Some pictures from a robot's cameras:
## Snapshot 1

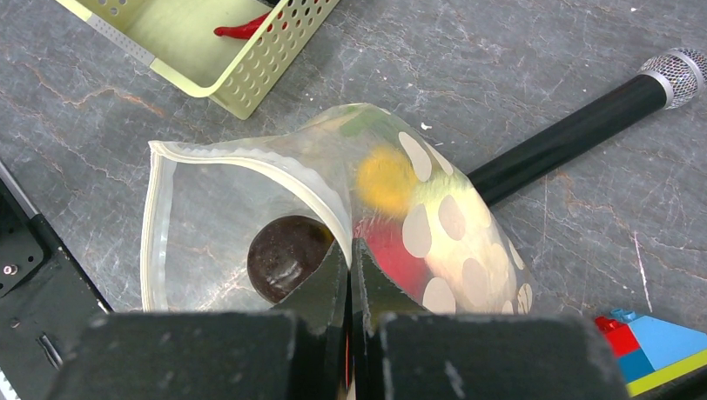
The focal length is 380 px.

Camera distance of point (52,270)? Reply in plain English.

The photo places point (52,270) at a depth of 38.2 cm.

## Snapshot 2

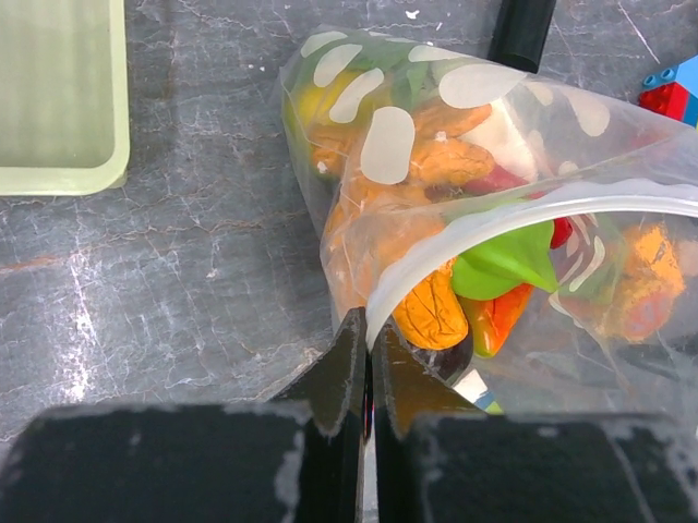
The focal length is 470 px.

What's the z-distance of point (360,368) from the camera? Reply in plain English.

The distance between the lens and point (360,368) is 9.9 cm.

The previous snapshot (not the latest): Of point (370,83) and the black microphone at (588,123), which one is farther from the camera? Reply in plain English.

When the black microphone at (588,123) and point (370,83) are compared by camera distance, the farther is point (370,83).

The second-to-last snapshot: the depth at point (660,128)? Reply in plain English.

The camera is separated from point (660,128) by 34.3 cm.

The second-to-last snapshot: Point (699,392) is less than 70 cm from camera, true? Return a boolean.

True

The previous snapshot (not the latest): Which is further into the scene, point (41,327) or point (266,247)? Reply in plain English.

In terms of distance to the camera, between point (41,327) and point (266,247) the larger belongs to point (41,327).

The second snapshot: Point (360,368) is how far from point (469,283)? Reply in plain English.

The distance separating point (469,283) and point (360,368) is roughly 12.4 cm.

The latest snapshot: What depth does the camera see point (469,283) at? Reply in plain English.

The estimated depth of point (469,283) from the camera is 21.1 cm.

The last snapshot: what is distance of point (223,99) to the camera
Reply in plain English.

The camera sees point (223,99) at a depth of 29.1 cm.

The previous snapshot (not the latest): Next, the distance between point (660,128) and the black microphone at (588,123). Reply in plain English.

Measured point to point, point (660,128) and the black microphone at (588,123) are 8.7 cm apart.

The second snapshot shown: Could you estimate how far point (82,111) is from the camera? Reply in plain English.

Relative to the camera, point (82,111) sits at a depth of 26.5 cm.

